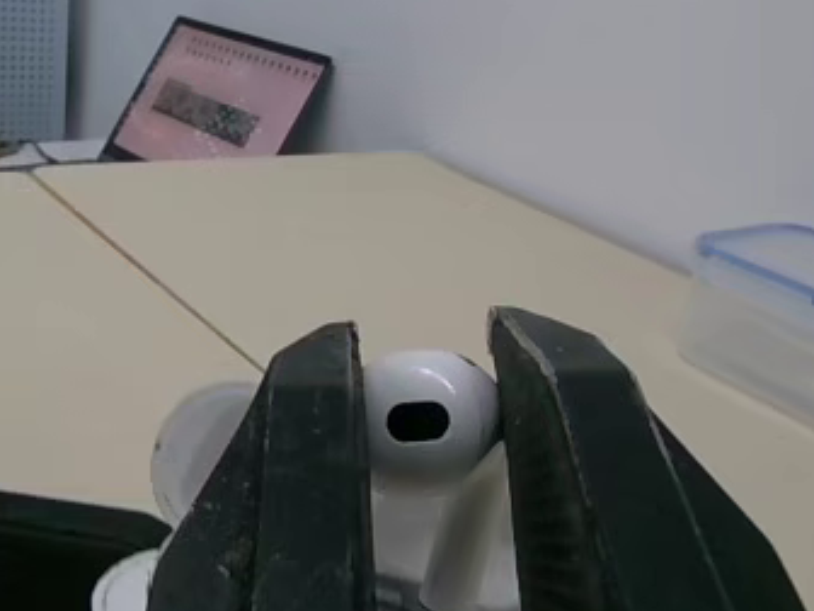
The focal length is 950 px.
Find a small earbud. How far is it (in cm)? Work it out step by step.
Pixel: (430, 401)
Opposite edges: (431, 352), (431, 490)
Apparent size = 490 - 352 = 138 px
Actual size ≈ 1.4 cm
Depth = focal length · actual size / apparent size = 950 · 1.4 / 138 = 9.6 cm
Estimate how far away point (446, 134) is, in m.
0.902
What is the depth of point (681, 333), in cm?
56.2
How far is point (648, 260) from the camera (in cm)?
72.7
